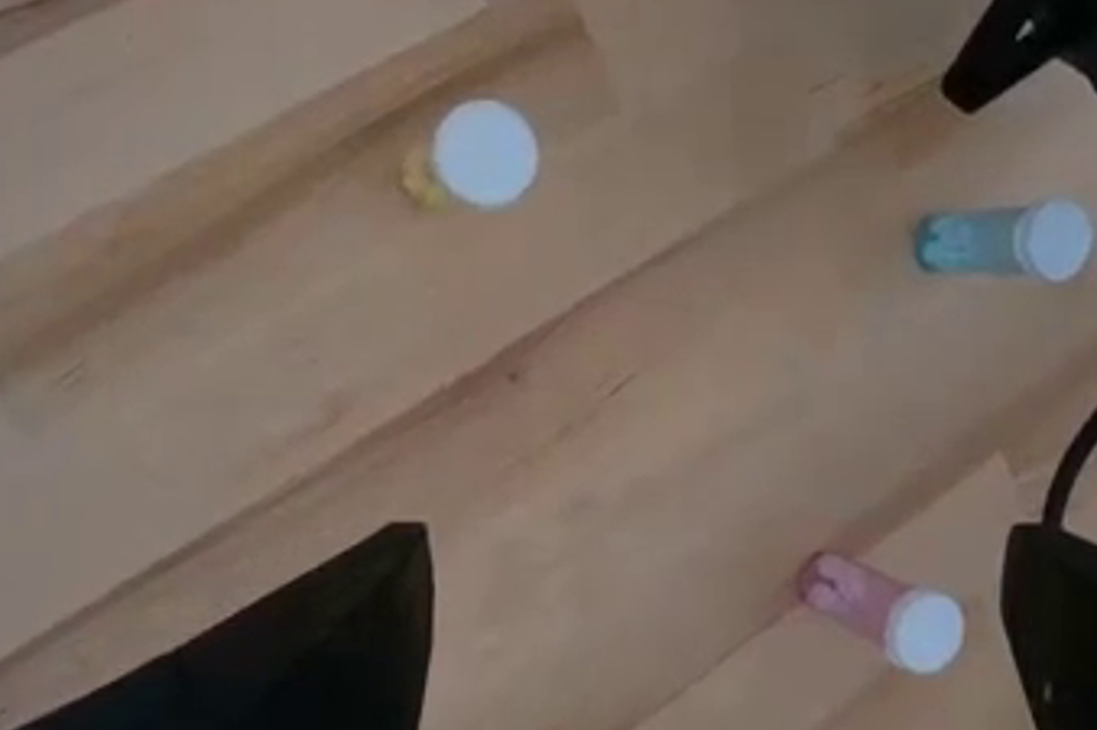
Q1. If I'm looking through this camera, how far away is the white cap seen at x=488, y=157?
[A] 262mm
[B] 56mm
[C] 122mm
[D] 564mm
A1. [A] 262mm

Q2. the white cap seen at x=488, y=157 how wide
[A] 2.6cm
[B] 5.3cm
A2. [A] 2.6cm

